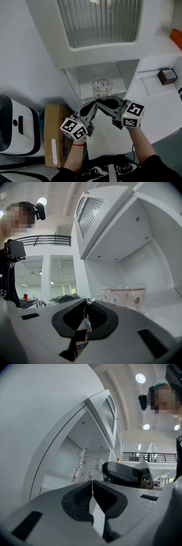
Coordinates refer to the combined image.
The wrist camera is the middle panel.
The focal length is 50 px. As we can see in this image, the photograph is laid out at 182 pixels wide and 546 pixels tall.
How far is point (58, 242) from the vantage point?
194.0cm

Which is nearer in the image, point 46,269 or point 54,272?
point 46,269

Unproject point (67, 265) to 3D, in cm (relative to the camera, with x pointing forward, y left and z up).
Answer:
(260.5, 121.7, 36.1)

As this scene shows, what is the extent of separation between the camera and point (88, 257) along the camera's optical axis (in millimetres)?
226

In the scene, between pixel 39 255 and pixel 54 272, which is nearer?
pixel 39 255

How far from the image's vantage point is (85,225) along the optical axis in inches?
8.23

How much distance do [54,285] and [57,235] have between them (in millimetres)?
4373

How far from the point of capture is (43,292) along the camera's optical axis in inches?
41.05

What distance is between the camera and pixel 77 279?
4.398ft

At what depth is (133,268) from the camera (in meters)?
0.261

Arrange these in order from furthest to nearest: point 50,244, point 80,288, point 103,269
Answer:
1. point 50,244
2. point 80,288
3. point 103,269

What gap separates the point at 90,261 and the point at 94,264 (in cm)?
2.3

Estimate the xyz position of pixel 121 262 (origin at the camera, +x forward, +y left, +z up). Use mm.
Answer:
(324, -200, 70)

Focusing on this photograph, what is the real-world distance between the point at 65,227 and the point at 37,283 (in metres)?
5.686

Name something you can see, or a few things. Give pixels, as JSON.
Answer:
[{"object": "cup", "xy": [125, 296]}, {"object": "shelf board", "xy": [166, 303]}]

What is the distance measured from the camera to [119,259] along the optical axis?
302 mm

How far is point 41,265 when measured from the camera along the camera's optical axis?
196.6 centimetres

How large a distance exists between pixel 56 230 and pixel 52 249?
2049mm
